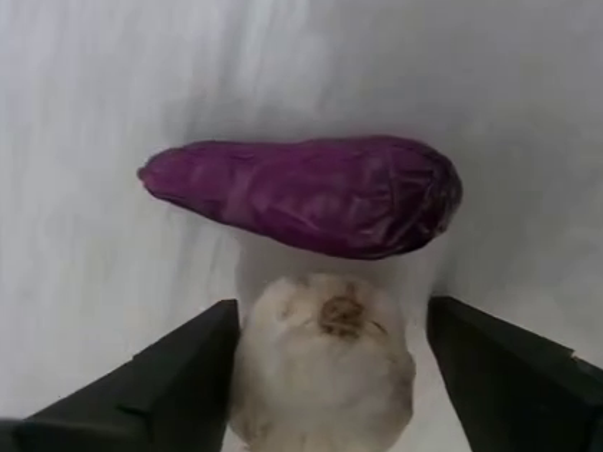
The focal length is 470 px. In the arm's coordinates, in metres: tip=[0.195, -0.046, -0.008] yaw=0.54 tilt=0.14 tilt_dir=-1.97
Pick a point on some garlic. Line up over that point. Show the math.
Garlic: at (323, 363)
Spot straight below the gripper: (336, 329)
Gap right in the picture: about -0.002 m
Gap up in the picture: about 0.012 m, after correcting for the viewing angle (in raw pixels, the point is below the landing spot)
Picture right, in the arm's axes = (cos(yaw), sin(yaw)) = (cos(0.54), sin(0.54)) = (0.858, 0.514)
Picture up, in the arm's axes = (-sin(yaw), cos(yaw)) = (-0.514, 0.858)
Move = gap right * picture right + gap up * picture up = -0.002 * (0.858, 0.514) + 0.012 * (-0.514, 0.858) = (-0.008, 0.009) m
Target = tip + move = (0.195, -0.046) + (-0.008, 0.009) = (0.187, -0.037) m
Distance to move = sqrt((-0.008)^2 + 0.009^2) = 0.012 m
Lined up before the move (within 0.02 m)? 0.012 < 0.02, so yes
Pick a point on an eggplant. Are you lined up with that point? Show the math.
Eggplant: at (305, 195)
Spot straight below the gripper: (336, 329)
Gap right in the picture: about -0.006 m
Gap up in the picture: about 0.039 m
Picture right, in the arm's axes = (cos(yaw), sin(yaw)) = (cos(0.54), sin(0.54)) = (0.858, 0.514)
Picture up, in the arm's axes = (-sin(yaw), cos(yaw)) = (-0.514, 0.858)
Move = gap right * picture right + gap up * picture up = -0.006 * (0.858, 0.514) + 0.039 * (-0.514, 0.858) = (-0.025, 0.030) m
Target = tip + move = (0.195, -0.046) + (-0.025, 0.030) = (0.170, -0.016) m
Distance to move = sqrt((-0.025)^2 + 0.030^2) = 0.039 m
Lined up (within 0.02 m)? 0.039 >= 0.02, so no
